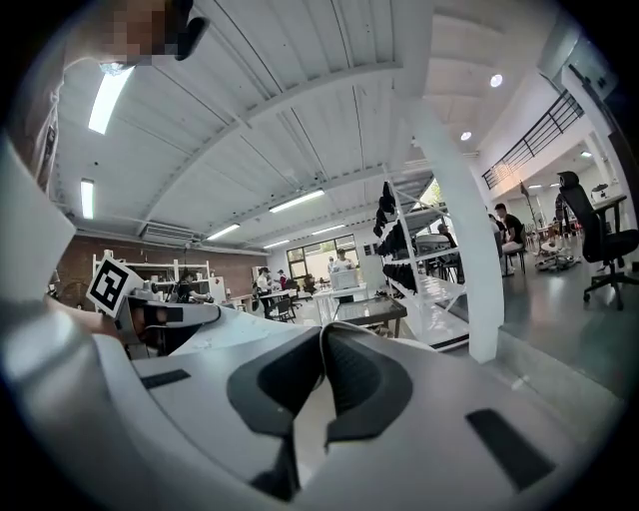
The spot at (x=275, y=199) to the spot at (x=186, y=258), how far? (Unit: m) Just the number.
3.27

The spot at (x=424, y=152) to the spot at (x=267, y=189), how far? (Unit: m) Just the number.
2.77

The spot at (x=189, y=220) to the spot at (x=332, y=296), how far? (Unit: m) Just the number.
3.94

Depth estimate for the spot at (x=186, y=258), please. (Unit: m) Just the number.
3.56

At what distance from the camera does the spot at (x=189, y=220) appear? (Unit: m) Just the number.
3.02

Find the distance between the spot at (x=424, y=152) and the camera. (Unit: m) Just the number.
1.18

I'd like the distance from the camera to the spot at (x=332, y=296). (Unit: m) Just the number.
2.13

